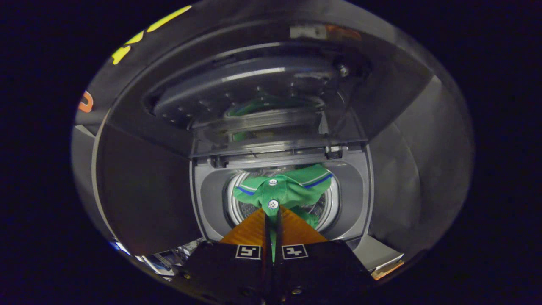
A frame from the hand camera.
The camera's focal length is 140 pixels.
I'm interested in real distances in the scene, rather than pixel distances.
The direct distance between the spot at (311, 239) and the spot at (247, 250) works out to 4.6 cm.
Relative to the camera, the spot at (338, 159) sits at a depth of 14.0 cm.
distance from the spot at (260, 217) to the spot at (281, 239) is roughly 4.5 cm
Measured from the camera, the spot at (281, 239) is 8.0 cm away.
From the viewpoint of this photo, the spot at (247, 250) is 6.0 cm away.
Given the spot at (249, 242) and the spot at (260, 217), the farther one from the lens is the spot at (260, 217).
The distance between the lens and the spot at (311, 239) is 7.7 cm.
